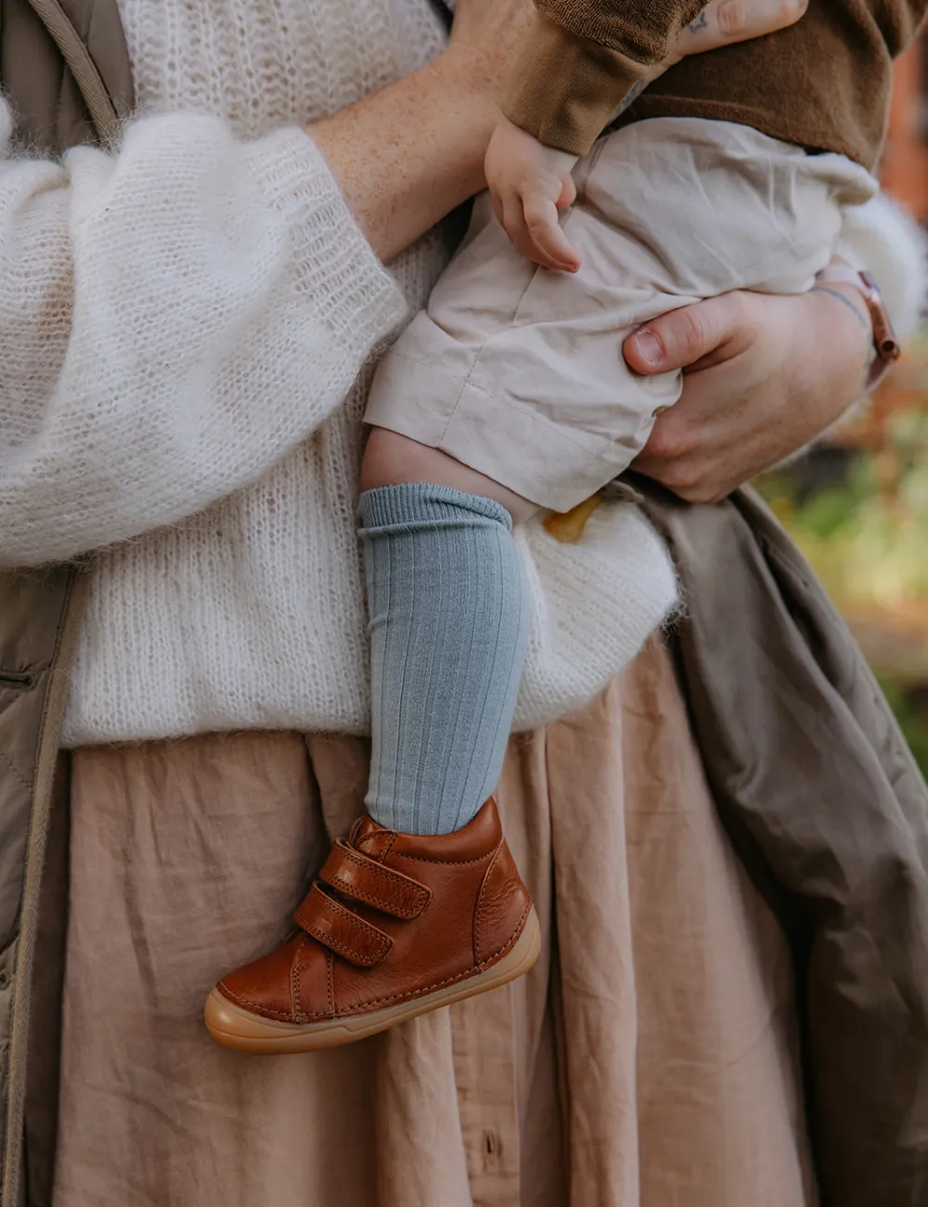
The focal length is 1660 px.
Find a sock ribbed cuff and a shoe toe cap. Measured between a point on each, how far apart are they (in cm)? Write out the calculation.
Sock ribbed cuff: at (425, 508), depth: about 68.8 cm
Shoe toe cap: at (281, 982), depth: about 67.3 cm
Gap in the image plane: about 20.1 cm
Depth gap = 68.8 - 67.3 = 1.5 cm
Total distance = sqrt(gap in the image plane^2 + depth gap^2) = sqrt(20.1^2 + 1.5^2) = 20.2 cm
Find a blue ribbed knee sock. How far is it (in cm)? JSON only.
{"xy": [441, 652], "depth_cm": 68.7}
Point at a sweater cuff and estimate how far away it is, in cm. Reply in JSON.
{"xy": [328, 242], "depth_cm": 67.5}
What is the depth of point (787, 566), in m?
0.840
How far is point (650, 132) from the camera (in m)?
0.723
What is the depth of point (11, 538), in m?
0.643
